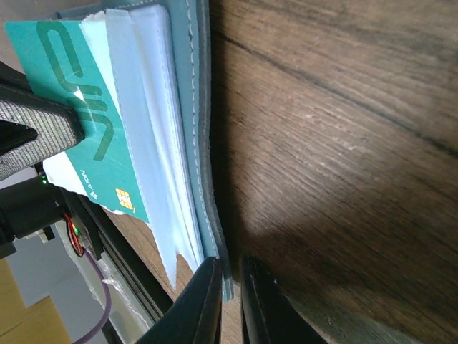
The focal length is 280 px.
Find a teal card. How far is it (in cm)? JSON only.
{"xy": [56, 59], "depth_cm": 9.7}
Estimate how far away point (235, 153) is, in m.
0.08
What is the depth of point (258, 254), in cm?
9.1
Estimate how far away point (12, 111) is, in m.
0.10
